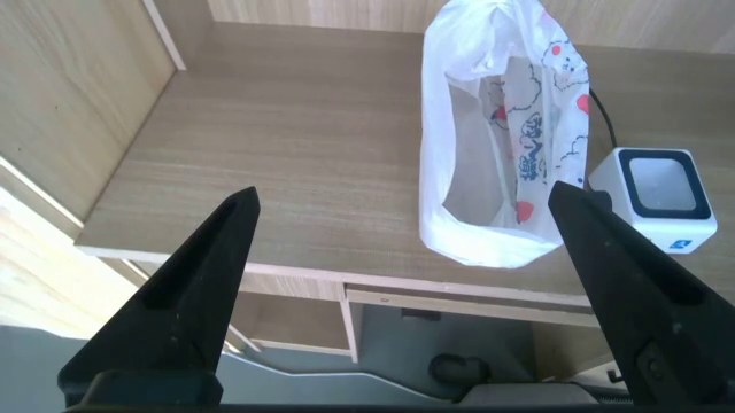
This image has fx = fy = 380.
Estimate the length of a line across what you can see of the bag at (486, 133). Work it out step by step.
Actual size ≈ 17.8 cm
Edges: (423, 132), (587, 135)
Apparent size = √((587 - 423)² + (135 - 132)²) = 164 px
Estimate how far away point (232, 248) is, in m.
0.111
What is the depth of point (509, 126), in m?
0.514
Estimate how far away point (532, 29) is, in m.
0.459
